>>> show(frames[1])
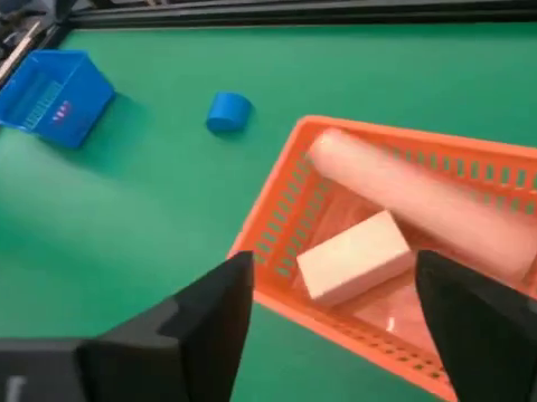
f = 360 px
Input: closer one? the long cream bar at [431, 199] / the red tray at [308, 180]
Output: The long cream bar is closest.
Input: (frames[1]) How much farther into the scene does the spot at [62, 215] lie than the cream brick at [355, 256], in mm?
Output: 213mm behind.
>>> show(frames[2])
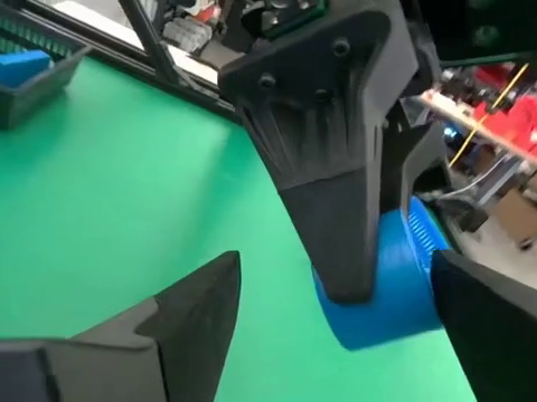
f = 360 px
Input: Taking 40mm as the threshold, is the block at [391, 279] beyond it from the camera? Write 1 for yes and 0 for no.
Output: 1
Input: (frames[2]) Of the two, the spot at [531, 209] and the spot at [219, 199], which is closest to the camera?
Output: The spot at [219, 199], it seems.
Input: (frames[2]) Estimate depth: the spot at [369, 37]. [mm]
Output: 104mm from the camera.
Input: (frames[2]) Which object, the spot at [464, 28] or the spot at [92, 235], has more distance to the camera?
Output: The spot at [92, 235], by depth.
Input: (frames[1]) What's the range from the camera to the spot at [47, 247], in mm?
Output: The camera is 393mm from the spot at [47, 247].
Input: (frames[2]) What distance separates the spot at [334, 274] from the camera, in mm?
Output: It's roughly 106mm from the lens.
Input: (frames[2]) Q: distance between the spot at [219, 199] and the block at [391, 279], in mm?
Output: Estimated: 308mm.
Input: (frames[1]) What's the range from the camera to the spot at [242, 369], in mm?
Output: Close to 230mm.
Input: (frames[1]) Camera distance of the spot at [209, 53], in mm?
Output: It's roughly 413mm from the lens.
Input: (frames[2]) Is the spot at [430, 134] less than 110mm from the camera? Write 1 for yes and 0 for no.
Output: 0
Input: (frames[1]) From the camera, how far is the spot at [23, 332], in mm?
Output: Maybe 350mm.
